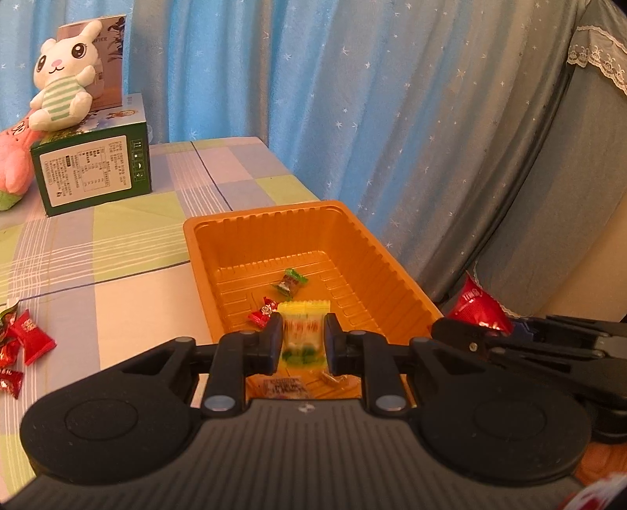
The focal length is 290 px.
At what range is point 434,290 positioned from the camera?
1400mm

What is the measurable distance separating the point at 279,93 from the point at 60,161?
0.564 m

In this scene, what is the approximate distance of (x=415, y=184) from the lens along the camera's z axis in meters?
1.012

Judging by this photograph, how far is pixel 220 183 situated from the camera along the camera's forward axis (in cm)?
50.8

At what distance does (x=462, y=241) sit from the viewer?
119.9cm

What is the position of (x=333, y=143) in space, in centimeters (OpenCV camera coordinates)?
(8.0, -30.3, 81.1)

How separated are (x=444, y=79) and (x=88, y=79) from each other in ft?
3.068

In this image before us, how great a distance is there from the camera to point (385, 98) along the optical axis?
2.511 feet

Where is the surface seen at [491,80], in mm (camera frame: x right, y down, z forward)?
(609, -548, 697)

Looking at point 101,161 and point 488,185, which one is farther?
point 488,185

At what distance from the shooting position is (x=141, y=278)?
318mm

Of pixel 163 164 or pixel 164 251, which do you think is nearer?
pixel 164 251

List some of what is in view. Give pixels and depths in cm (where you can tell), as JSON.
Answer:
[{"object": "green-brown wrapped candy", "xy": [291, 281], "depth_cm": 34.6}, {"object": "plush rabbit", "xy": [63, 86]}, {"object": "green box", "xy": [92, 172], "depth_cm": 36.2}, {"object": "orange tray", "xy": [376, 251], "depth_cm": 34.3}, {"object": "small red wrapped candy", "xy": [263, 313]}, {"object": "checked tablecloth", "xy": [118, 255], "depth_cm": 33.4}]

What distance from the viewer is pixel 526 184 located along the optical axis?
34.32 inches

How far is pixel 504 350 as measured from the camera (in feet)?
0.362

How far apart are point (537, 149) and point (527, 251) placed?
15.62 inches

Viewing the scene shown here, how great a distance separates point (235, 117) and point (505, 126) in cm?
97.5

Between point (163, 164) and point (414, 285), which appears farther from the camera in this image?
point (163, 164)
